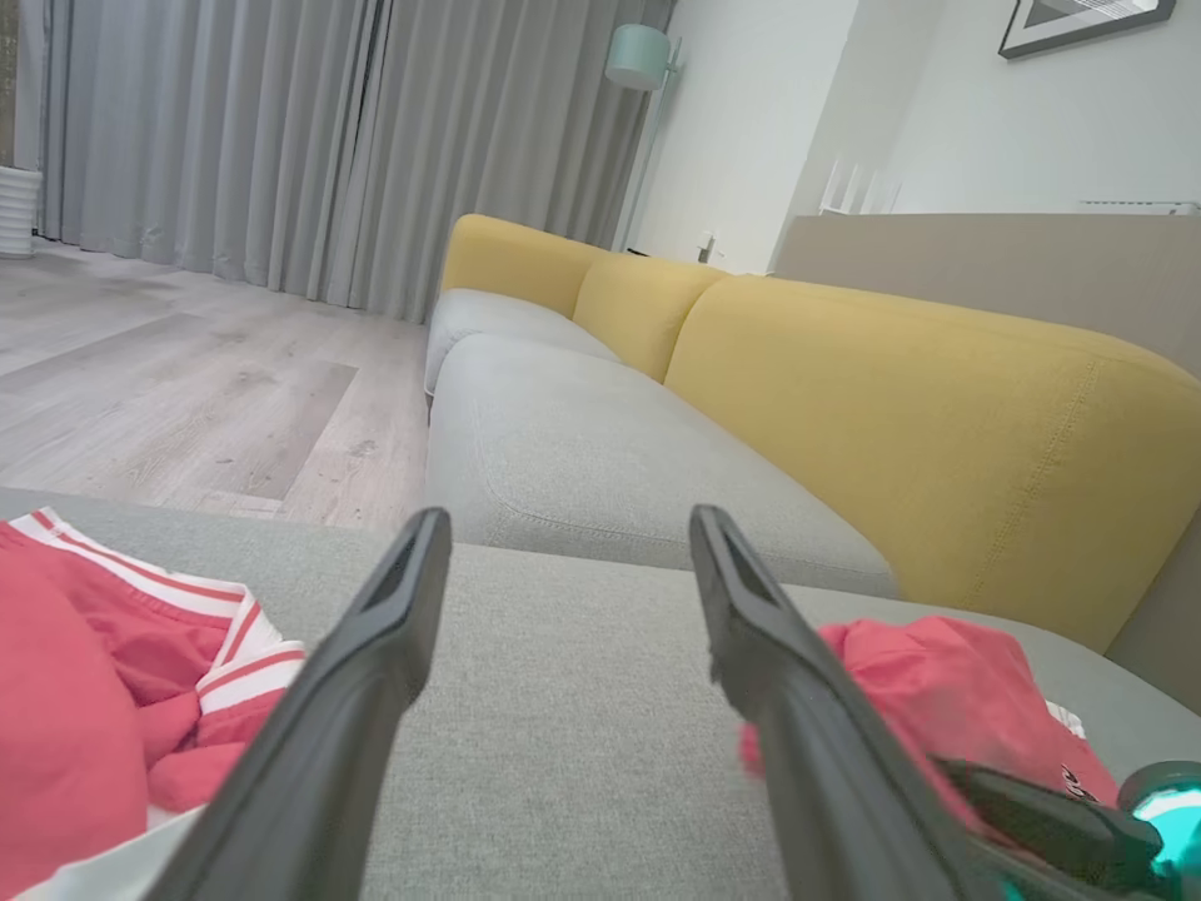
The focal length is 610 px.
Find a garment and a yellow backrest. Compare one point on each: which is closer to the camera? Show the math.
Garment: pixel (23, 683), depth ≈ 17.1 cm
Yellow backrest: pixel (1001, 439), depth ≈ 73.2 cm
Depths: 17.1 < 73.2
Closer: garment
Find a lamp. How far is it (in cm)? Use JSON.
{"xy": [641, 66], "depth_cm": 275.5}
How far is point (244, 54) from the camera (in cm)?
288.5
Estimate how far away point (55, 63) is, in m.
2.69
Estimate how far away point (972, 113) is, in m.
1.56
